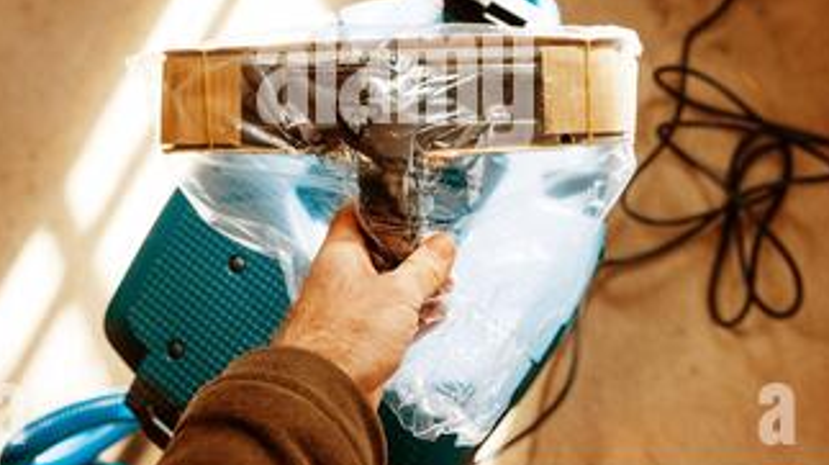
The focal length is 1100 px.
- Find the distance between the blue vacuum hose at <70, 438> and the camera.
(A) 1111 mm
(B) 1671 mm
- A
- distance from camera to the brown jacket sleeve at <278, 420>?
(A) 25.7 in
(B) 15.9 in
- A
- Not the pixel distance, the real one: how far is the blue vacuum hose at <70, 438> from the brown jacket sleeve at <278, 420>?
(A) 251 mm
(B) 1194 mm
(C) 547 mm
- C
